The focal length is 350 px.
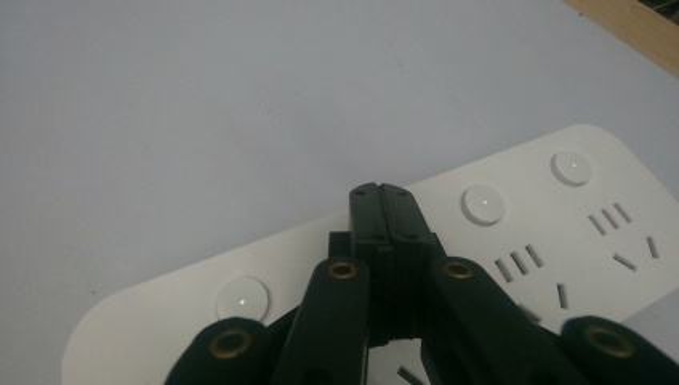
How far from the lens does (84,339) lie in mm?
91

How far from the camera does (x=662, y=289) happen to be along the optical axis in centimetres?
11.3

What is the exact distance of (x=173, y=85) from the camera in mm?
171

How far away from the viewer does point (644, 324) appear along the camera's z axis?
0.14m

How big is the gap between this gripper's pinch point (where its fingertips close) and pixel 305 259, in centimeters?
2.4

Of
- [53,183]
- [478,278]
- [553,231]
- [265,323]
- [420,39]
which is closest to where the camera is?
[478,278]

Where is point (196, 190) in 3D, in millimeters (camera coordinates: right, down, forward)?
(-60, -1, 147)

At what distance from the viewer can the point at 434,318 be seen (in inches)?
2.68

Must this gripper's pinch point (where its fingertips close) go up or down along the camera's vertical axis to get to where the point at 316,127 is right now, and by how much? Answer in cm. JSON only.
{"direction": "up", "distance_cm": 3.8}

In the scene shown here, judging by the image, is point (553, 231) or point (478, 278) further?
point (553, 231)

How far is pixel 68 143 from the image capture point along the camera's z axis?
151mm

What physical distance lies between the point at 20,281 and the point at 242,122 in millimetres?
103

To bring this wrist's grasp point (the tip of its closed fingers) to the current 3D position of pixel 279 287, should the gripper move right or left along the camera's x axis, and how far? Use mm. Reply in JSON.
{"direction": "left", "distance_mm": 26}

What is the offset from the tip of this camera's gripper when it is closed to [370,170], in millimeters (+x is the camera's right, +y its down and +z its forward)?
(6, -16, 48)

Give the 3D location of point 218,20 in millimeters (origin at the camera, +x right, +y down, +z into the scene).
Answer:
(-68, -97, 195)

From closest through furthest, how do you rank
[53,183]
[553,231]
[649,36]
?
1. [553,231]
2. [53,183]
3. [649,36]

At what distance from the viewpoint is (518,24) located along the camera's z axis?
8.71 inches

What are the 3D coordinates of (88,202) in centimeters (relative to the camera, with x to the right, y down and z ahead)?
(-10.1, 0.4, 14.0)

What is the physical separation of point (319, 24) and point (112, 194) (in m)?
0.14

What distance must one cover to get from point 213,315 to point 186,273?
0.01m

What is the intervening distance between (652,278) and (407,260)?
0.327ft

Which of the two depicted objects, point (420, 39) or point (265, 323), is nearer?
point (265, 323)

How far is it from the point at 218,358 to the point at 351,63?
169 millimetres

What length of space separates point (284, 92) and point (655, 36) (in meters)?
0.27

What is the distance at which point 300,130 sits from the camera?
0.547 feet

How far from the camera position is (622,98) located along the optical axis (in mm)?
199

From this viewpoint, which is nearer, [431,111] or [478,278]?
[478,278]
